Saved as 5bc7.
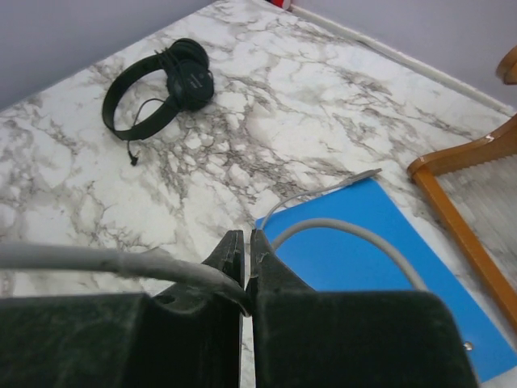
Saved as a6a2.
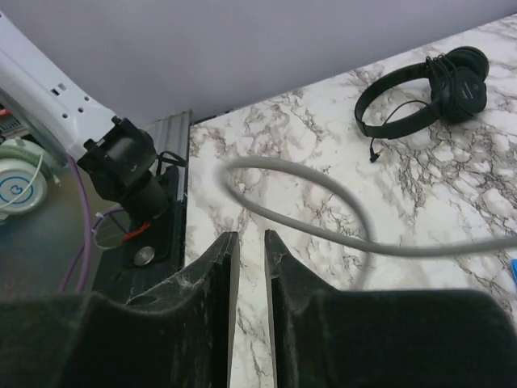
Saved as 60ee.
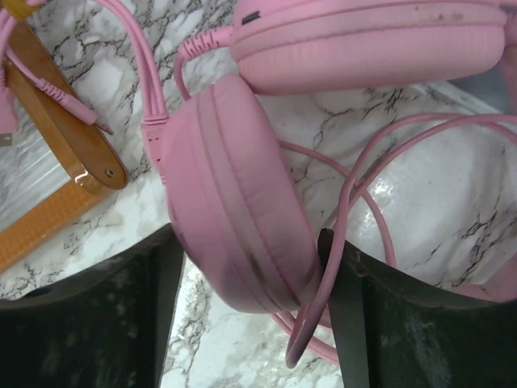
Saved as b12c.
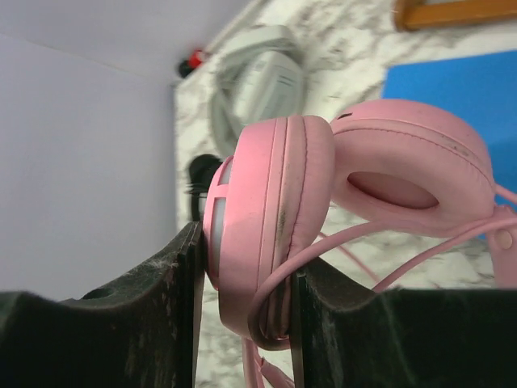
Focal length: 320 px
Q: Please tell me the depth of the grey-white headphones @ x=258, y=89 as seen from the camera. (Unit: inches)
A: 15.4 inches
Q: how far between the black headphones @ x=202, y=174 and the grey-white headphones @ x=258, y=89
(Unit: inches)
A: 7.9 inches
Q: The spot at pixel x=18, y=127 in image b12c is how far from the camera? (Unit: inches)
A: 23.5 inches
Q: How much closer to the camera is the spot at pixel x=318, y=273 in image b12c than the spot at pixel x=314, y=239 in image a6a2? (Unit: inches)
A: 11.2 inches
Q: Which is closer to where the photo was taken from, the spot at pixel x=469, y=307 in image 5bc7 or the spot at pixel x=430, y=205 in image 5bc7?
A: The spot at pixel x=469, y=307 in image 5bc7
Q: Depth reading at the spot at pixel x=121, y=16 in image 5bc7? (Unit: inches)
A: 23.8 inches
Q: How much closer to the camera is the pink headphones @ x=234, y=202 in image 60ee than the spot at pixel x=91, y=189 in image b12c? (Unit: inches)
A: 22.0 inches
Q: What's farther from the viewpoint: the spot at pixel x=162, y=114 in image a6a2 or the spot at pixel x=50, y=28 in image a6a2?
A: The spot at pixel x=162, y=114 in image a6a2
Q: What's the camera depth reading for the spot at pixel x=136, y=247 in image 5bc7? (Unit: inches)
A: 14.6 inches
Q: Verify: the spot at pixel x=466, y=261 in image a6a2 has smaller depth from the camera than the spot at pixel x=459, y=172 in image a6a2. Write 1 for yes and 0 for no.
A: 1
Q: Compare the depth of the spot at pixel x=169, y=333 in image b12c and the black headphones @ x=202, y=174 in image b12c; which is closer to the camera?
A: The spot at pixel x=169, y=333 in image b12c
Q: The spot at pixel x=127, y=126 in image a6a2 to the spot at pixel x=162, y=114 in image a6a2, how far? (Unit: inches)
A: 12.5 inches
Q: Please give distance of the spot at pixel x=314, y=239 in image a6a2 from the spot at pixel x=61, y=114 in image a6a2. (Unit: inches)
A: 12.7 inches
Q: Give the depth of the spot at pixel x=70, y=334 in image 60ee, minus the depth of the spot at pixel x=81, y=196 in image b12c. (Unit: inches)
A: -22.8 inches
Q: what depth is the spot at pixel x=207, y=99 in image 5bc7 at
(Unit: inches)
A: 18.4 inches
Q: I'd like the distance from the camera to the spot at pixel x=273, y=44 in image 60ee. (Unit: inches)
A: 4.1 inches
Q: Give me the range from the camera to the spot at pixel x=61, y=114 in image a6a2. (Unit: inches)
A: 13.9 inches
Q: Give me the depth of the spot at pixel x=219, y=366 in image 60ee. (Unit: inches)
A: 8.6 inches
